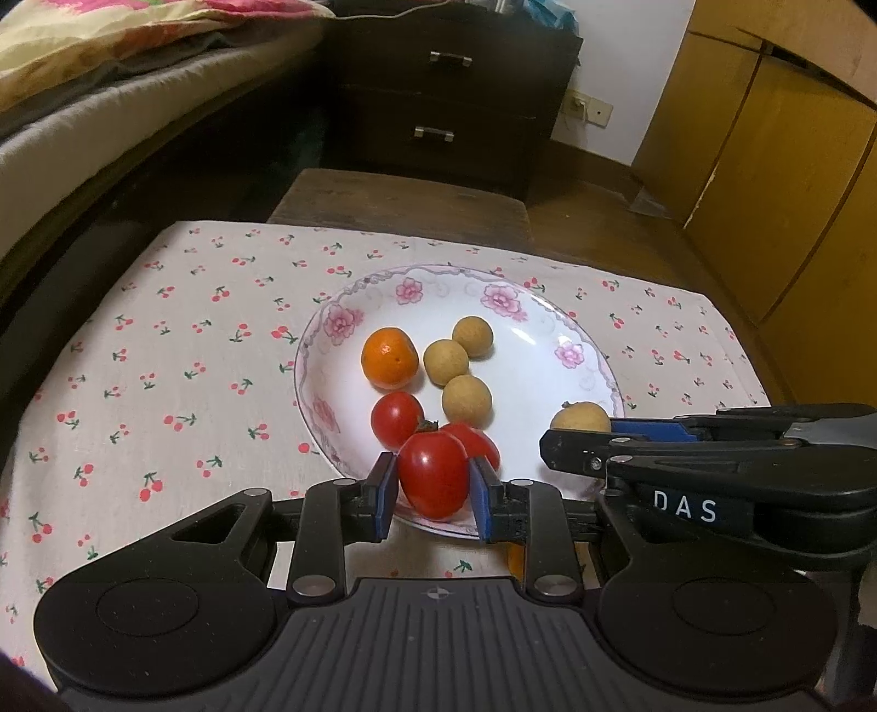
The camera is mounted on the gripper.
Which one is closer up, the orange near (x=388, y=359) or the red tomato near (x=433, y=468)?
red tomato
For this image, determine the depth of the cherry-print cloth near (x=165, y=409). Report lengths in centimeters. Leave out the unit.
19.8
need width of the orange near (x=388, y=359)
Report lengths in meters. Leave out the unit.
0.031
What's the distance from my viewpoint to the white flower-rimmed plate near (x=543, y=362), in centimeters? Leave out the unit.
26.9
